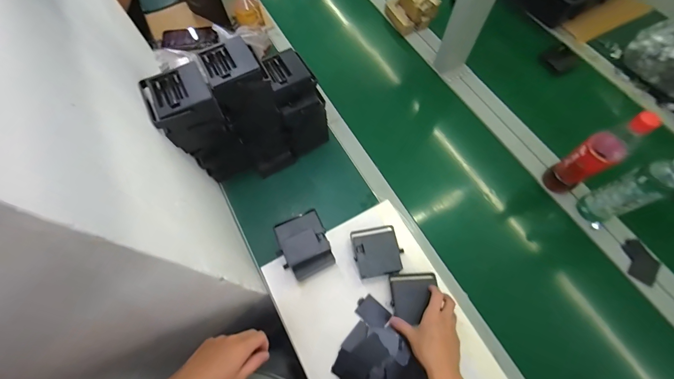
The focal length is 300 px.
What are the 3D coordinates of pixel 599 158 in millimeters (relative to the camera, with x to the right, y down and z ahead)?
(477, -56, 547)

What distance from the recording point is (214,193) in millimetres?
607

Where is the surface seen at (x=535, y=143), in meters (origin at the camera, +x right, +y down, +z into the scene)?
(0.465, -0.108, 0.706)

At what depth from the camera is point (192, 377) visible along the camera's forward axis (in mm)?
381

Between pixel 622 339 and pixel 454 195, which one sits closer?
pixel 622 339

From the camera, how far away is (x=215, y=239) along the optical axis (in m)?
0.476

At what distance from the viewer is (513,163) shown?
877mm

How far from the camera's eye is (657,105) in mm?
762

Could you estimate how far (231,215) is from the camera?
652 mm

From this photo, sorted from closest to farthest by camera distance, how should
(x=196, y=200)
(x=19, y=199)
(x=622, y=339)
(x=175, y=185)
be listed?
1. (x=19, y=199)
2. (x=175, y=185)
3. (x=196, y=200)
4. (x=622, y=339)

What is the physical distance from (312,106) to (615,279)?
1362 mm

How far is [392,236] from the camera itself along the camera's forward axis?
613 millimetres

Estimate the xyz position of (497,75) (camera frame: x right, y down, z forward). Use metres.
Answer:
(0.500, -0.354, 0.936)

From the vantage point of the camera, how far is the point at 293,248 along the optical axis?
1.839 ft

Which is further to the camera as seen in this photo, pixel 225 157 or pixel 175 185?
pixel 225 157

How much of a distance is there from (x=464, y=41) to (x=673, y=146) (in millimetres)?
456

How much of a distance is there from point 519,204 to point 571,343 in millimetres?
795

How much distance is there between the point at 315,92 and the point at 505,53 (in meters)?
0.679

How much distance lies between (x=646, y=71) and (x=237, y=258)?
1.079 meters

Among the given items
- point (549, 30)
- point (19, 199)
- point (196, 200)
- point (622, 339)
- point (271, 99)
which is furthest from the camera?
point (622, 339)

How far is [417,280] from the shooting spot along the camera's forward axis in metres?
0.567

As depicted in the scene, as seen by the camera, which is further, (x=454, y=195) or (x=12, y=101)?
(x=454, y=195)

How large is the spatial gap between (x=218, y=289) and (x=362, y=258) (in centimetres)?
27.5
